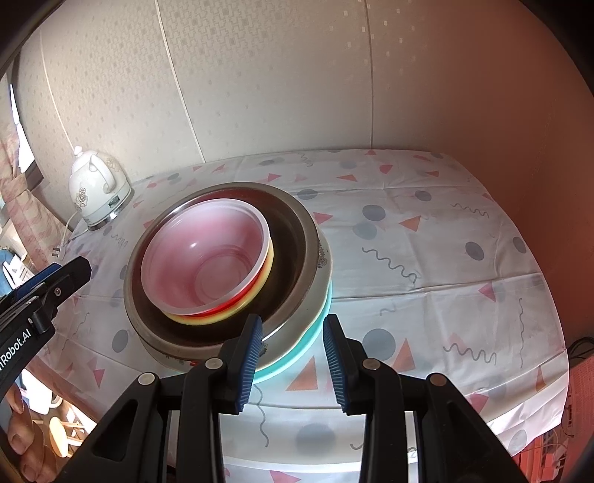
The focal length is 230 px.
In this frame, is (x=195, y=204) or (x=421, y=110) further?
(x=421, y=110)

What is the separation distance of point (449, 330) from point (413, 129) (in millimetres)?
463

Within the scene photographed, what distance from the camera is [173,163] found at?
473 mm

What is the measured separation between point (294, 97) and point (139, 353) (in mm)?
501

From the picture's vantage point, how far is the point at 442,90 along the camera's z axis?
1.064 feet

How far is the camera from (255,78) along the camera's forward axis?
1.122ft

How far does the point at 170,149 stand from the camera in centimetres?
44.4

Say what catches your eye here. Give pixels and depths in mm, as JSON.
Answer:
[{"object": "pink bowl", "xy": [208, 260], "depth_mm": 227}, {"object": "patterned tablecloth", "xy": [427, 242], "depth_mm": 246}, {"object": "steel bowl", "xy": [293, 238], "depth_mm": 185}]

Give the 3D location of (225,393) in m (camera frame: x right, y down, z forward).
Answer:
(-0.023, 0.046, 0.067)

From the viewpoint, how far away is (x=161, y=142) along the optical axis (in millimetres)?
424

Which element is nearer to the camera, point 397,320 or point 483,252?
point 397,320

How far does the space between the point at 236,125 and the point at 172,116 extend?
0.502ft

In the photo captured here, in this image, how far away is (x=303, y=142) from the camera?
1.508 feet

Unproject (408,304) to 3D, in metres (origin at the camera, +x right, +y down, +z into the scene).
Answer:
(0.114, 0.044, 0.202)

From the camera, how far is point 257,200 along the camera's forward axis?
8.36 inches

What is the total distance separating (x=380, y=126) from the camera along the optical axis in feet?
1.39

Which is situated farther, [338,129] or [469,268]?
[338,129]

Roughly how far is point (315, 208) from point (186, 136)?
36.5 cm
